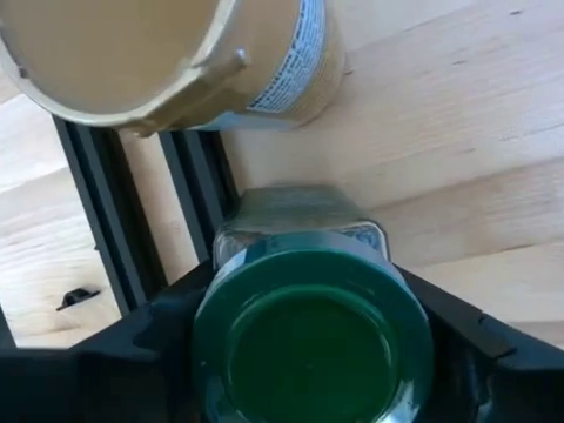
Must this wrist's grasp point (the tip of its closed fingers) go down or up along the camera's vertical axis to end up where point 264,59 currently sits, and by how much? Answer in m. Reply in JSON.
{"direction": "up", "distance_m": 0.050}

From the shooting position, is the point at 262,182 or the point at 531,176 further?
the point at 262,182

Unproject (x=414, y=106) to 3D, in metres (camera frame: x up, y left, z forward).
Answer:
(0.043, -0.054, 0.161)

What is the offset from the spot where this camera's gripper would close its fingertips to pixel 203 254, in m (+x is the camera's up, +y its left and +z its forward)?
(0.000, 0.040, 0.071)

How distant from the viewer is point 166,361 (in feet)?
0.212

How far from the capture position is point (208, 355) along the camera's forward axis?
0.072 m

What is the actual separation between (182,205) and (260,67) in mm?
115

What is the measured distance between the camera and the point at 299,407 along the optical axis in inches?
2.83

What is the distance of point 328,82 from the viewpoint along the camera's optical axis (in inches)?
5.47

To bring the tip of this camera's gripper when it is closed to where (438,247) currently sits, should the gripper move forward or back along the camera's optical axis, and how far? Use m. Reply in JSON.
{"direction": "forward", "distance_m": 0.059}

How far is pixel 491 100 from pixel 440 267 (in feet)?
0.232

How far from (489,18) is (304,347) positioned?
0.476 feet

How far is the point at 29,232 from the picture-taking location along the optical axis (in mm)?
235

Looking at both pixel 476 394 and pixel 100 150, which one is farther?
pixel 100 150

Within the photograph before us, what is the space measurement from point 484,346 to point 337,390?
0.087ft

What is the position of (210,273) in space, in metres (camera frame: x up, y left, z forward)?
(-0.016, 0.018, 0.097)

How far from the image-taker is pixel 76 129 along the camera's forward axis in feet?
0.626

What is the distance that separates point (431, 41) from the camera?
15.5 cm

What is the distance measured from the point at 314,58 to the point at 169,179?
120mm

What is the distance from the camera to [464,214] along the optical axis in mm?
163

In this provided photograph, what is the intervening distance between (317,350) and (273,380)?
0.40 inches

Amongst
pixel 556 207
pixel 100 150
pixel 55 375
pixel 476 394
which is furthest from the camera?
pixel 100 150

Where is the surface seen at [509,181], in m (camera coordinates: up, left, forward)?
(0.012, -0.090, 0.157)

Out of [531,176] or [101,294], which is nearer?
[531,176]

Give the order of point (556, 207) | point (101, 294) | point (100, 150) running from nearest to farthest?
1. point (556, 207)
2. point (100, 150)
3. point (101, 294)

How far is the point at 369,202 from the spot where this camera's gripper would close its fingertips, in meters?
0.077

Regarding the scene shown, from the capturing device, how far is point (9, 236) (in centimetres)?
24.1
